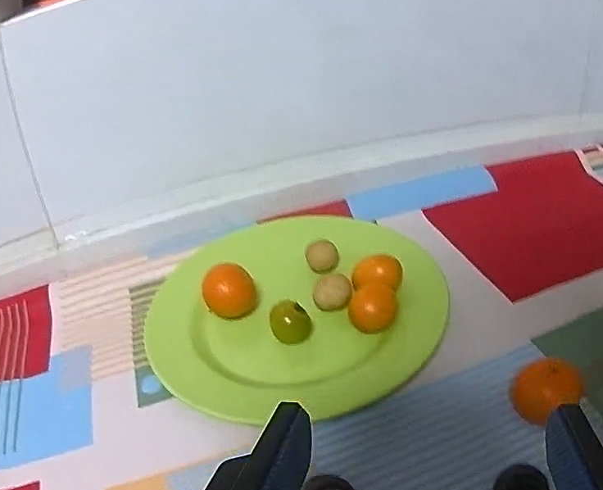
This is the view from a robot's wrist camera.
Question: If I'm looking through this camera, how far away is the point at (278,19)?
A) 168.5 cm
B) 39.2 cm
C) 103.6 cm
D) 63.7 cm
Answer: B

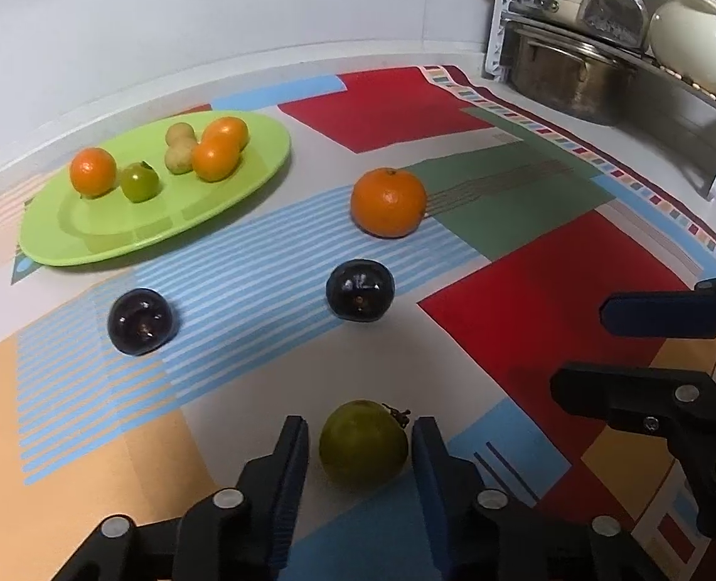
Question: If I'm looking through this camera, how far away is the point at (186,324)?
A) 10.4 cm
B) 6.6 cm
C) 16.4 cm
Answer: C

